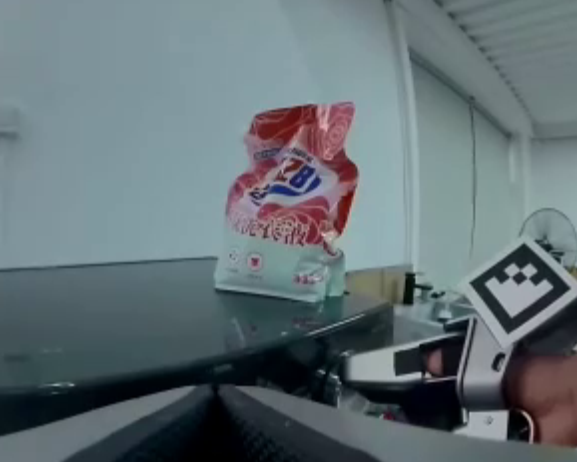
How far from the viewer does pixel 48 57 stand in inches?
26.26

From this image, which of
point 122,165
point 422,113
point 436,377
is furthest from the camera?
point 422,113

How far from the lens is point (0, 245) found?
0.61m

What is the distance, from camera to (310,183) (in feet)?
1.30

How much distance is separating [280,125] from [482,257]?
13.664ft

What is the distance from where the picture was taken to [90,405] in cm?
13.3

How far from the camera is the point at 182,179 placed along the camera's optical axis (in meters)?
0.98

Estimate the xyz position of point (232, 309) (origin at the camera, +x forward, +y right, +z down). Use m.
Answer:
(0.307, -0.057, 0.082)

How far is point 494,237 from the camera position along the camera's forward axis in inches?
161.08

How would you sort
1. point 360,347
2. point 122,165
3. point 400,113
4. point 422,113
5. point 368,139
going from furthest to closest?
1. point 422,113
2. point 400,113
3. point 368,139
4. point 122,165
5. point 360,347

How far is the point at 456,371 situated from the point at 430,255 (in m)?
2.68

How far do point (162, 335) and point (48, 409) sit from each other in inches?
4.23

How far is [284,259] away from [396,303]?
1.69m

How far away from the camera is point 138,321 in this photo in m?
0.25

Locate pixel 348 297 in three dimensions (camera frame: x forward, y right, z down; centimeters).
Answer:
(37.7, 7.5, 8.1)

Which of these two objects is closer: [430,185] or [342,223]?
[342,223]

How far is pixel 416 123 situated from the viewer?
202.6 cm

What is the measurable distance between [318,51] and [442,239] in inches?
82.30

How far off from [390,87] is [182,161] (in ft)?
5.02

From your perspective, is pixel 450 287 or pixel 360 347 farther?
pixel 450 287

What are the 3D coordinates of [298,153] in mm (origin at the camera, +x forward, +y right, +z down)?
(413, 15, -106)

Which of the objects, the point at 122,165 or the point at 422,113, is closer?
the point at 122,165

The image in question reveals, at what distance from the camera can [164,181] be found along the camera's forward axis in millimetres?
936
